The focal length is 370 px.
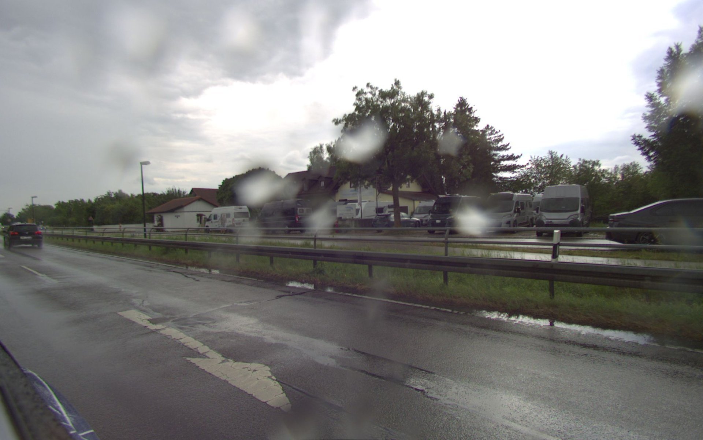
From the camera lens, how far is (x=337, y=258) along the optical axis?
9129 millimetres

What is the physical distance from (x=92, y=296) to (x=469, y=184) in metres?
48.0

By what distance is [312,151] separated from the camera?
76322 millimetres

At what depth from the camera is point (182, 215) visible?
166ft

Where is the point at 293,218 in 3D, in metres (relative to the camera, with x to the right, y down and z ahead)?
(-4.31, -0.05, 30.08)

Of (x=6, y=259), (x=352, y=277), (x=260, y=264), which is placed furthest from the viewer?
(x=6, y=259)

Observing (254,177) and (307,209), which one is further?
(254,177)

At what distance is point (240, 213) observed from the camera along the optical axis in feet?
119

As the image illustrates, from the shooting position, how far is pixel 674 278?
503cm

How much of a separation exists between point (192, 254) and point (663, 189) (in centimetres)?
3840

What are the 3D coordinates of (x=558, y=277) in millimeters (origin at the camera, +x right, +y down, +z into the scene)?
(3439, 913, 5906)

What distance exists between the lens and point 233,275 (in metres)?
11.8

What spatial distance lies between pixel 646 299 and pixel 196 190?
68.1 metres

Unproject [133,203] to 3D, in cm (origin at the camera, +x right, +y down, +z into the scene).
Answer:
(-3627, -259, 6242)

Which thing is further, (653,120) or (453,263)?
(653,120)

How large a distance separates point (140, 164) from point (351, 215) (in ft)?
51.0

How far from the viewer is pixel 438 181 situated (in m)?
52.5

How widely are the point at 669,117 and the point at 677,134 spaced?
8.20 ft

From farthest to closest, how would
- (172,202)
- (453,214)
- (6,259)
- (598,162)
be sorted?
1. (172,202)
2. (598,162)
3. (453,214)
4. (6,259)

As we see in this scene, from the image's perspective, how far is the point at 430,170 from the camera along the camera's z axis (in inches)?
985

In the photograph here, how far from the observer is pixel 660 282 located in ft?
16.7

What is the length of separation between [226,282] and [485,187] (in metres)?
46.0
